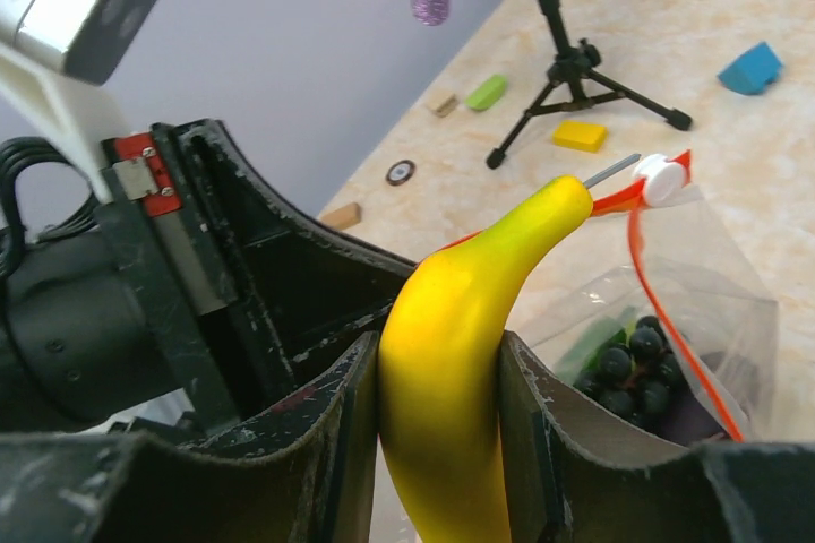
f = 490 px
Lateral offset, tool tip to the yellow banana located at (463, 285) (cm)?
right: 0.6 cm
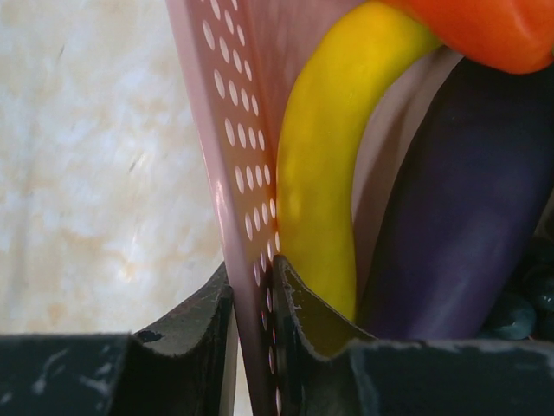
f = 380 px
Lateral offset, tool tip to the yellow banana located at (375, 41)?
A) left: 4.4 cm
B) right: 4.4 cm
B
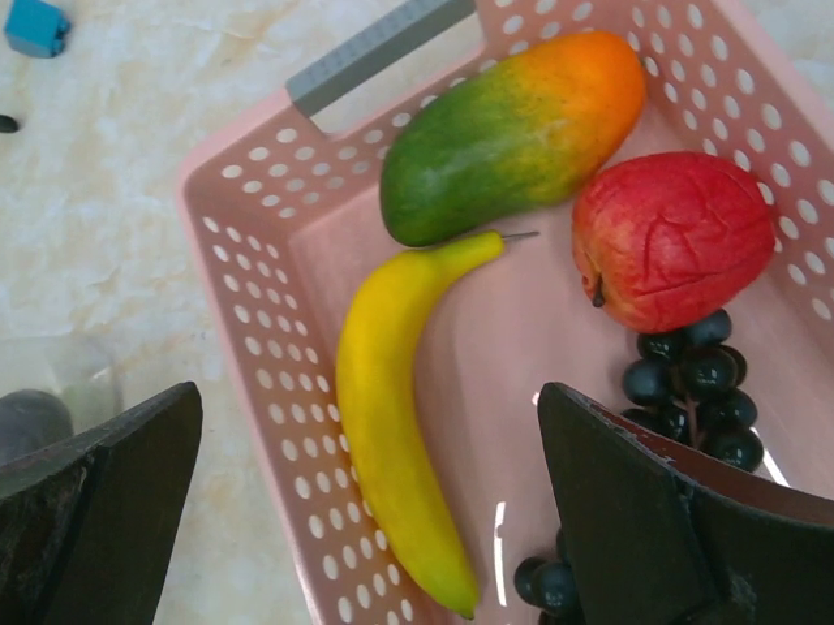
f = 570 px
Lateral offset, tool tip to the yellow banana located at (402, 292) (cm)?
right: 1.2 cm
